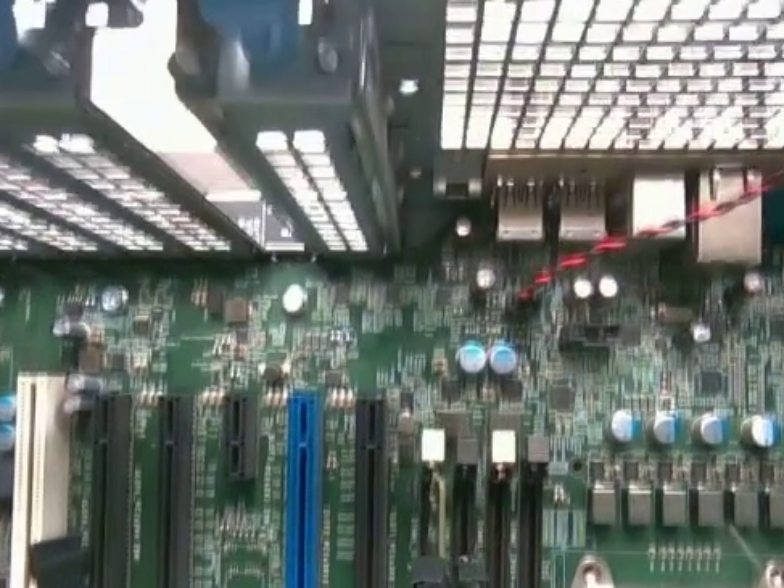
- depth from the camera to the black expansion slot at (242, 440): 192 mm
